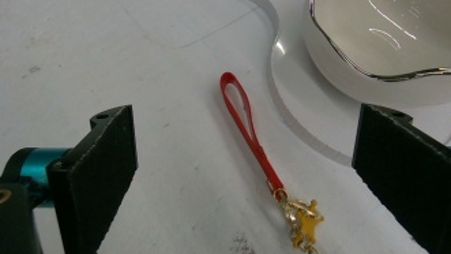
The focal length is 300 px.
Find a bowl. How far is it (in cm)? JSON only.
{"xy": [403, 32], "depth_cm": 25.3}
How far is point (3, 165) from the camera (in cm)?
21.1
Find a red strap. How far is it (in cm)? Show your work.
Pixel: (229, 79)
Endpoints: (223, 74), (284, 196)
Size in pixels = sqrt((284 - 223)^2 + (196 - 74)^2) = 136 px
Physical size ≈ 10.7 cm
Distance from the camera = focal length * physical size / size in pixels = 300 * 10.7 / 136 = 23.6 cm
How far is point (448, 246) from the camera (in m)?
0.070
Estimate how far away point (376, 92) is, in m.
0.195
